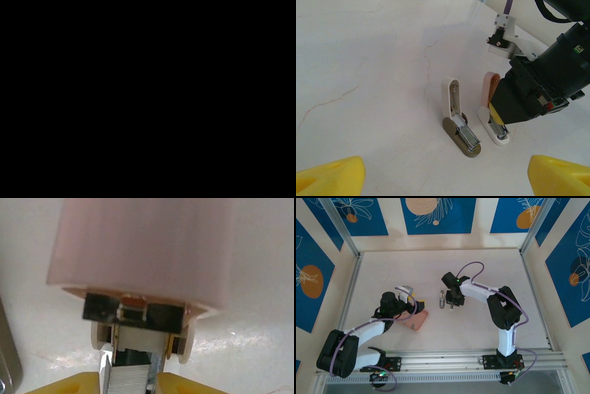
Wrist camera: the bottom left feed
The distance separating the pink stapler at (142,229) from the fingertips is 0.05 m.
